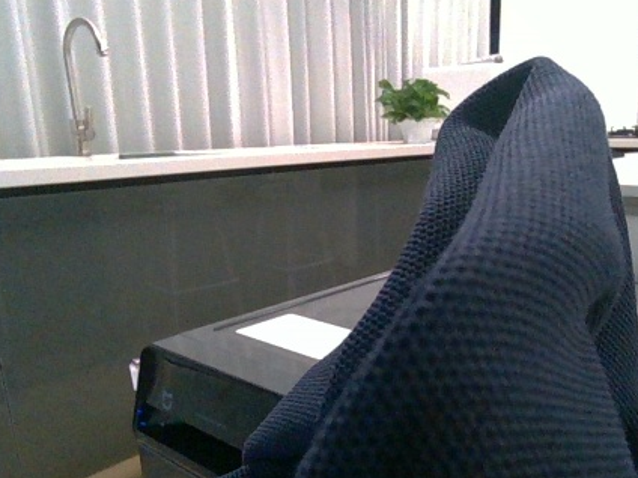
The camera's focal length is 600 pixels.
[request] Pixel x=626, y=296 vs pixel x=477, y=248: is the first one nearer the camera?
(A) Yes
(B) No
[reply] (B) No
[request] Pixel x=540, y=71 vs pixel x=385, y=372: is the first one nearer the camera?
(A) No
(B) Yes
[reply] (A) No
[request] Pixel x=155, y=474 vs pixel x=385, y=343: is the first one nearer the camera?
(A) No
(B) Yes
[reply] (A) No
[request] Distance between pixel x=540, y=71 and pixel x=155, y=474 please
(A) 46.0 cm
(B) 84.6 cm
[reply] (A) 46.0 cm
